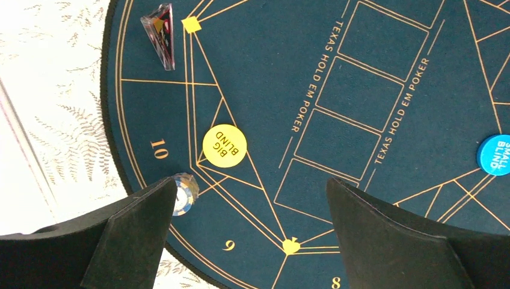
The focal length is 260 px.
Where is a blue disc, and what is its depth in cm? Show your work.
Location: (494, 153)
Endpoints: (493, 135), (493, 175)
Apparent size = 175 − 135 = 40 px
Physical size ≈ 4.8 cm
Depth = focal length × physical size / apparent size = 260 × 4.8 / 40 = 31.2 cm
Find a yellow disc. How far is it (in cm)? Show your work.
Location: (224, 145)
Endpoints: (202, 146), (246, 146)
Apparent size = 246 − 202 = 44 px
Physical size ≈ 5.1 cm
Depth = focal length × physical size / apparent size = 260 × 5.1 / 44 = 30.1 cm
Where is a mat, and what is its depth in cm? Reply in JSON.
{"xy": [361, 90], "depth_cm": 29.8}
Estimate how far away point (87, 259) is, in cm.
7.0
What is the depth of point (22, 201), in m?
0.32
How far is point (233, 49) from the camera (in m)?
0.29
